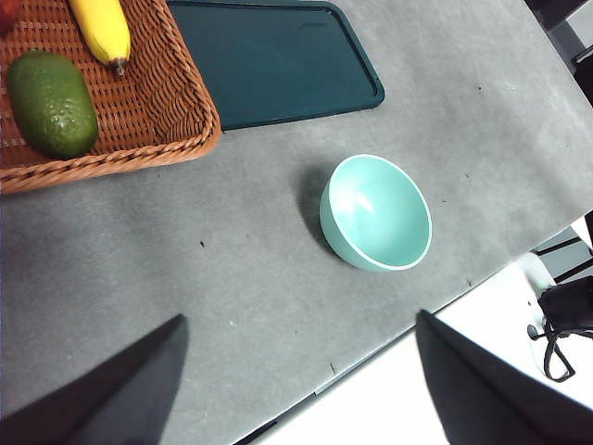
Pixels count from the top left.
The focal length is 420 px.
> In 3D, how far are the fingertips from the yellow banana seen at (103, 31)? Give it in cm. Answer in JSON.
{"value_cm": 33.0}
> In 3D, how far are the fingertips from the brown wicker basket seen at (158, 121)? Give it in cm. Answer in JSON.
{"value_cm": 30.1}
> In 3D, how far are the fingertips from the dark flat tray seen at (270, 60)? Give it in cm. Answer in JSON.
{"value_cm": 42.4}
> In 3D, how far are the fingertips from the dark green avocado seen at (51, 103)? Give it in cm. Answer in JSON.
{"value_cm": 26.0}
